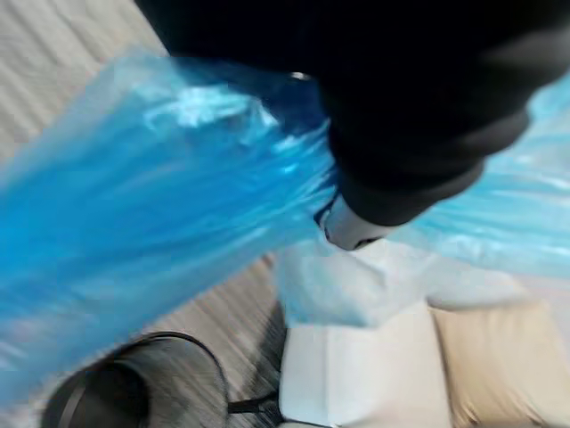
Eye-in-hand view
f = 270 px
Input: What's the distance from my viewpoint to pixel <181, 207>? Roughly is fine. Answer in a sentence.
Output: The estimated depth of pixel <181, 207> from the camera is 114mm.
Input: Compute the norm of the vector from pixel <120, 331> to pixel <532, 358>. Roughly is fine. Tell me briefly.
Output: Straight-line distance, pixel <120, 331> to pixel <532, 358>: 1056mm.
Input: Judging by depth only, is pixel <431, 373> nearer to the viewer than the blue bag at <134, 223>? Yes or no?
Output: No.
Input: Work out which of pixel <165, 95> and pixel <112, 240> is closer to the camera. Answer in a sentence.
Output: Out of pixel <165, 95> and pixel <112, 240>, closest to the camera is pixel <165, 95>.
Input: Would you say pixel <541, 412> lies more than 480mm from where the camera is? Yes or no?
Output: Yes.
